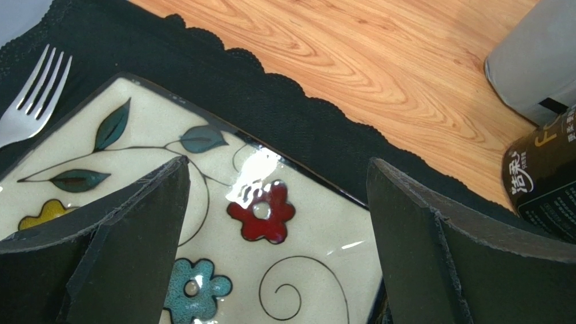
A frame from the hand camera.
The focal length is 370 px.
Question: Which side edge, right or left, could the black placemat @ <118, 39> reach with the shorter sideways trip?
Answer: Left.

Question: Is the claim 'the fork @ <24, 119> is not on the left side of the photo' correct?
Answer: No.

